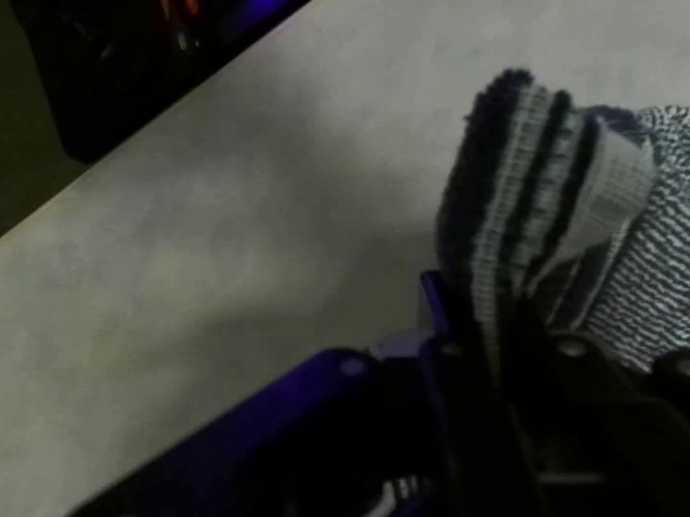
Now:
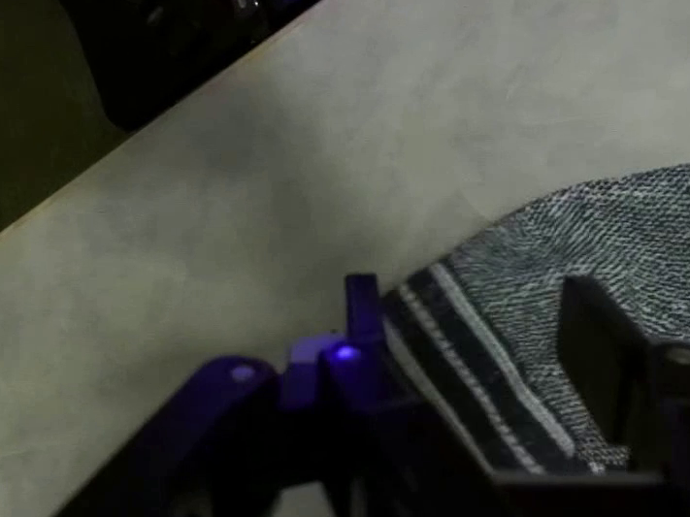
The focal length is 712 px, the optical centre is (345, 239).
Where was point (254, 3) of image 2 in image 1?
[195, 43]
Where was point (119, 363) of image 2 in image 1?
[69, 396]
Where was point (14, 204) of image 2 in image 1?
[10, 212]
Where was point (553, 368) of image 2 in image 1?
hidden
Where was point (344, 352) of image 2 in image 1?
on the gripper
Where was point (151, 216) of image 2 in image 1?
[99, 253]
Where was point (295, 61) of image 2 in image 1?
[232, 101]
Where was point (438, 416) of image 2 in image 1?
on the gripper
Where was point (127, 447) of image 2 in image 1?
on the gripper
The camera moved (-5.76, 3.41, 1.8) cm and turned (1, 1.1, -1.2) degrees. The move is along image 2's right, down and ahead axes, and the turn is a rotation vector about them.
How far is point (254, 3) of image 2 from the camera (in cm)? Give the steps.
Same point in image 1: (195, 43)
Lens distortion: small
Corrected for the turn = (195, 43) rotated by (-1, -1.1, 1.2) degrees = (185, 52)
Parallax in x = 185 − 254 = -69 px
Pixels from centre = 185 − 345 = -160 px
Depth = (focal length × move right − pixels from centre × move ahead) / parallax = (712 × (-5.76) − (-160) × 1.8) / (-69) = (-4101.12 − (-288)) / (-69) = -3813.12 / (-69) = 55.3 cm
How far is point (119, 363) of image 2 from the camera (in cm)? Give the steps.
Same point in image 1: (69, 396)
Lens distortion: small
Corrected for the turn = (69, 396) rotated by (-1, -1.1, 1.2) degrees = (49, 404)
Parallax in x = 49 − 119 = -70 px
Pixels from centre = 49 − 345 = -296 px
Depth = (focal length × move right − pixels from centre × move ahead) / parallax = (712 × (-5.76) − (-296) × 1.8) / (-70) = (-4101.12 − (-532.8)) / (-70) = -3568.32 / (-70) = 51.0 cm
